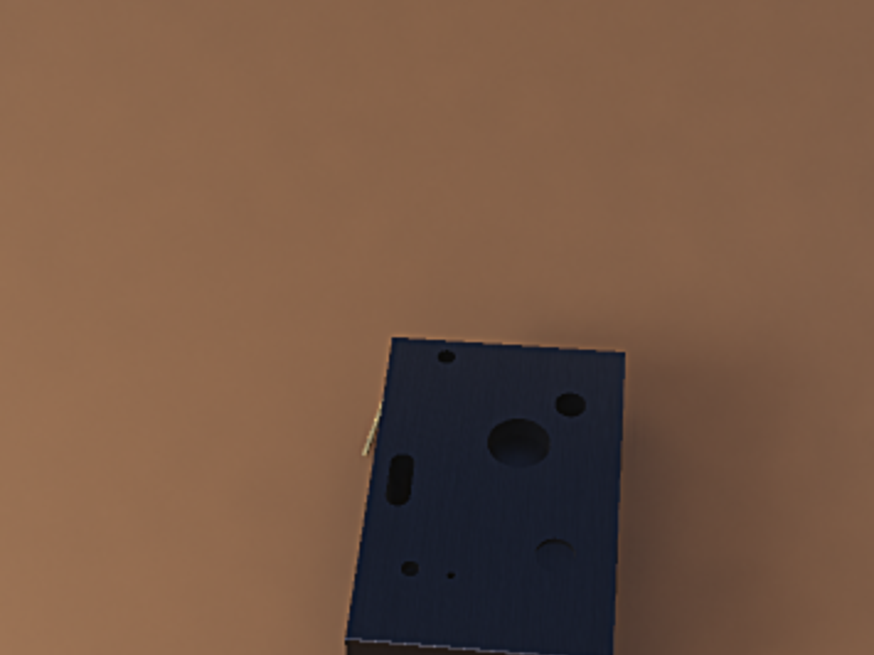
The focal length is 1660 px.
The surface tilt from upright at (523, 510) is 90 deg.
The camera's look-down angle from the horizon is 47 deg.
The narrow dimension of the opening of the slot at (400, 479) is 13 millimeters.
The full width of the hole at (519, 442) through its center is 33 millimeters.
